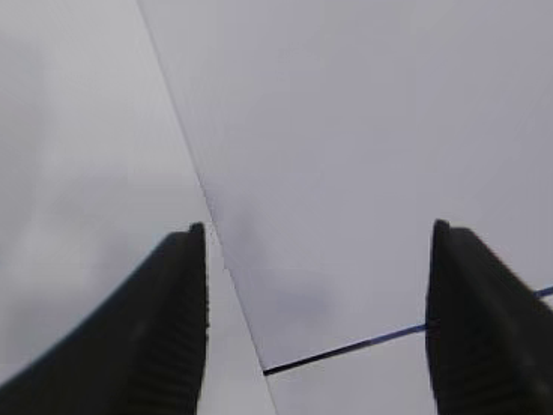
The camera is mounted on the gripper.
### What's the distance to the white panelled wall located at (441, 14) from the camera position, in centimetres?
37.5 centimetres

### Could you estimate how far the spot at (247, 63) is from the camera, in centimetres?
46.2 centimetres

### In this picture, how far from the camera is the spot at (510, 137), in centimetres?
36.0 centimetres

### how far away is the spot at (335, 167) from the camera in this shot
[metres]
0.430 metres

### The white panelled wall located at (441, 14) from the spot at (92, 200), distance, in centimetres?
22.2 centimetres

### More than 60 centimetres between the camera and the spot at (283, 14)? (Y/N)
N

